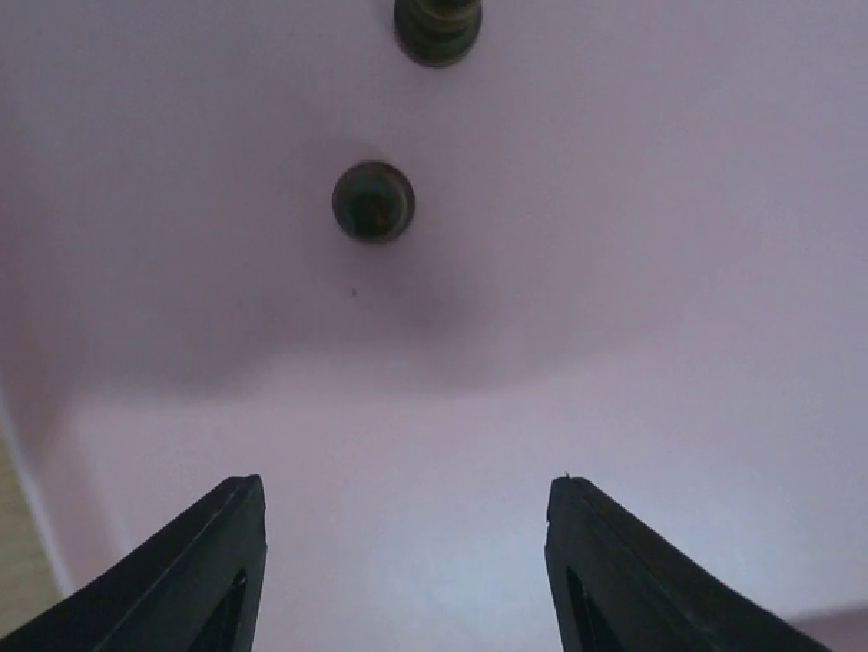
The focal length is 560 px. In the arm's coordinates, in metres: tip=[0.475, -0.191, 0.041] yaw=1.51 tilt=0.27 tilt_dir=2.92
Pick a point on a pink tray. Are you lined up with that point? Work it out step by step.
Pink tray: pixel (618, 300)
Going straight down, the gripper lands at: (403, 454)
Offset right in the picture ≈ 0.043 m
Offset up in the picture ≈ 0.034 m
Picture right, in the arm's axes = (cos(yaw), sin(yaw)) = (cos(1.51), sin(1.51)) = (0.061, 0.998)
Picture up, in the arm's axes = (-sin(yaw), cos(yaw)) = (-0.998, 0.061)
Move = offset right × picture right + offset up × picture up = 0.043 × (0.061, 0.998) + 0.034 × (-0.998, 0.061) = (-0.031, 0.045) m
New position = tip + move = (0.475, -0.191) + (-0.031, 0.045) = (0.444, -0.146) m
Distance to move = √((-0.031)² + 0.045²) = 0.055 m
Lined up (within 0.02 m)? 0.055 ≥ 0.02, so no
